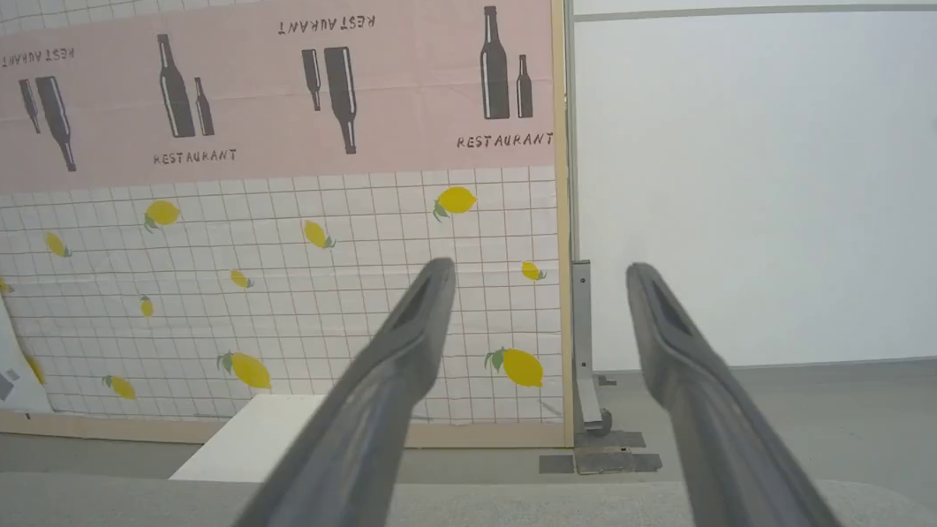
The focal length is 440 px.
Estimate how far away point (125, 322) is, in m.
0.924
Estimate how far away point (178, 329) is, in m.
0.920
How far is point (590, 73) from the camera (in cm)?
91.9
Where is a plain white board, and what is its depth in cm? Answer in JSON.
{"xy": [829, 155], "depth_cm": 93.3}
